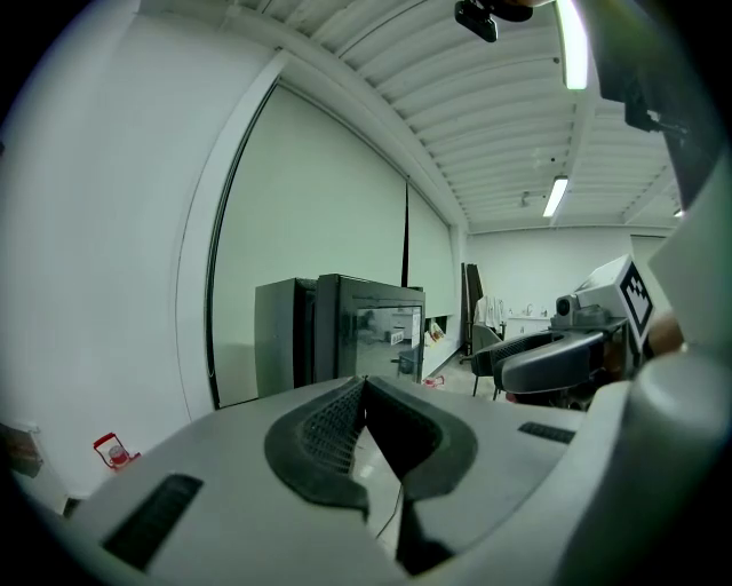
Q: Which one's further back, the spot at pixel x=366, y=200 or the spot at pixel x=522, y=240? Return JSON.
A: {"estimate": "spot at pixel x=522, y=240"}
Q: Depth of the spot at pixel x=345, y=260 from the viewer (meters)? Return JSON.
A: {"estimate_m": 1.28}
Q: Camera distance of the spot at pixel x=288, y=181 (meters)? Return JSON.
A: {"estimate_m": 0.88}
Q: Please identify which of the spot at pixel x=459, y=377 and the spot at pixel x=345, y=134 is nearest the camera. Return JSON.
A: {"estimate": "spot at pixel x=345, y=134"}
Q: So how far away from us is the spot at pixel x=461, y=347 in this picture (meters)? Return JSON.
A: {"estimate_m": 3.27}
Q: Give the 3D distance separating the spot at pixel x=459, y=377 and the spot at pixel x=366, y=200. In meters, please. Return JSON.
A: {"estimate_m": 2.46}
